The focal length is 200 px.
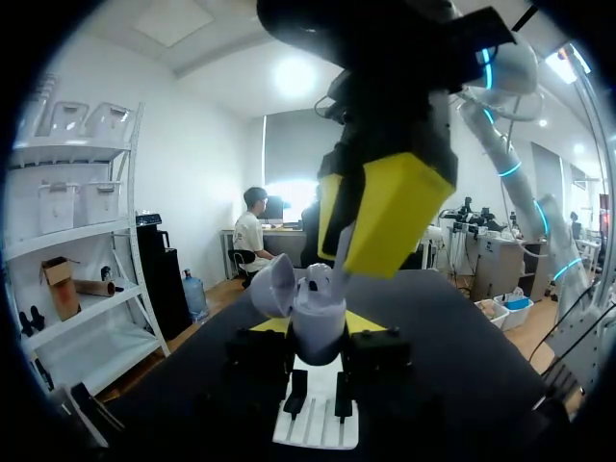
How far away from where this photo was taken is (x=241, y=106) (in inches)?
92.78

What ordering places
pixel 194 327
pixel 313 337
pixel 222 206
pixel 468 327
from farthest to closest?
pixel 222 206
pixel 194 327
pixel 468 327
pixel 313 337

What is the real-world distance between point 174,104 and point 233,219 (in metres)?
1.778

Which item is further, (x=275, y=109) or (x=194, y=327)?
(x=275, y=109)

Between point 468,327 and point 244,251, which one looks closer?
point 468,327

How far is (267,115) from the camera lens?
2.795 metres

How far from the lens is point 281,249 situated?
95.00 inches

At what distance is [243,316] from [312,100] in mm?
2869

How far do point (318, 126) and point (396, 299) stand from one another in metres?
2.839

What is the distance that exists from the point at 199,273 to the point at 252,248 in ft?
3.009

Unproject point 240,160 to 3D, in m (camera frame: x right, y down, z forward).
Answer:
(-1.164, -1.140, 2.765)

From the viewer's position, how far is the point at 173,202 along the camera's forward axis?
66.30 inches

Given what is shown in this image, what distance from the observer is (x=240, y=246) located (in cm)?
175.3

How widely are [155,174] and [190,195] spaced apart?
1.737ft

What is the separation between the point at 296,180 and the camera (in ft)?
9.481

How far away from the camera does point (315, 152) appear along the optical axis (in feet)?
9.110

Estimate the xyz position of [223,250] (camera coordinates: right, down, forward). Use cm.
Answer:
(-124.9, 20.3, 251.1)

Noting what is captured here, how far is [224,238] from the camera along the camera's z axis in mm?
2491

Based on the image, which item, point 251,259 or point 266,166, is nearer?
point 251,259

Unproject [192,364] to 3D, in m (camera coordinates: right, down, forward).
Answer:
(-0.220, 0.227, 0.253)

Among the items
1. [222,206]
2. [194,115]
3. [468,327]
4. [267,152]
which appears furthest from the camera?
[267,152]

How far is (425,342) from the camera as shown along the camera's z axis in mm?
313

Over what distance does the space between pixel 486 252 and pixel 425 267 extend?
0.798m
